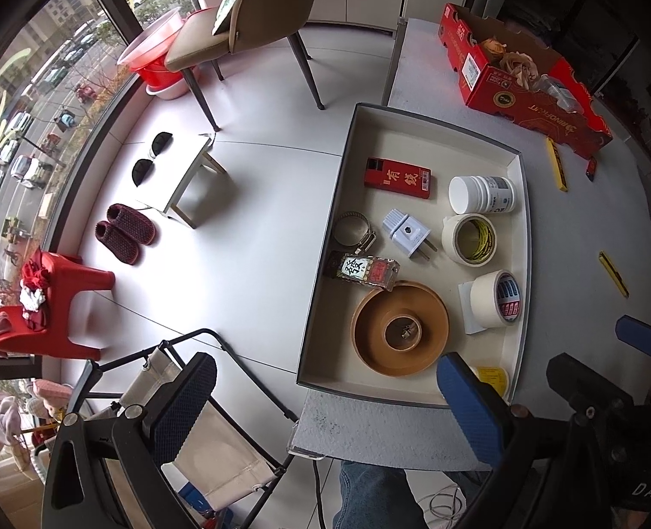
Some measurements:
Input: At what distance from the camera does the surface at (352, 455) appear?
Output: 0.205 meters
Input: Find out if the surface at (397, 361) is farther than 0.11 meters from the camera
Output: Yes
Input: The surface at (439, 459) vs the surface at (384, 136): is the first one farther from the camera?
Output: No
